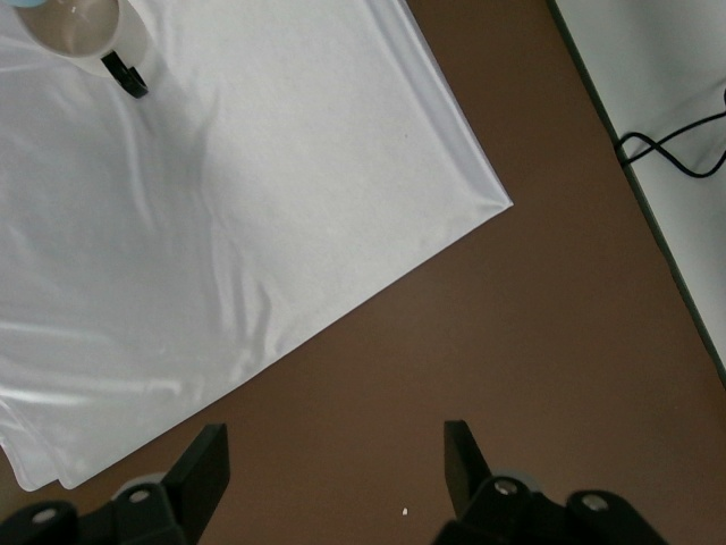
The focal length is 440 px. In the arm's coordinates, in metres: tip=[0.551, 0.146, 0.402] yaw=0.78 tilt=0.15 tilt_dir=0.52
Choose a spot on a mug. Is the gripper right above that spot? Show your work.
Mug: at (102, 50)
Where the gripper would land: (307, 273)
Gap right in the picture ~ -0.186 m
Gap up in the picture ~ 0.230 m
Picture right, in the arm's axes = (cos(yaw), sin(yaw)) = (cos(0.78), sin(0.78)) = (0.711, 0.703)
Picture up, in the arm's axes = (-sin(yaw), cos(yaw)) = (-0.703, 0.711)
Move = gap right * picture right + gap up * picture up = -0.186 * (0.711, 0.703) + 0.230 * (-0.703, 0.711) = (-0.294, 0.033) m
New position = tip + move = (0.551, 0.146) + (-0.294, 0.033) = (0.257, 0.179) m
Length of the move = sqrt((-0.294)**2 + 0.033**2) = 0.296 m
Lined up (within 0.02 m)? 0.296 >= 0.02, so no
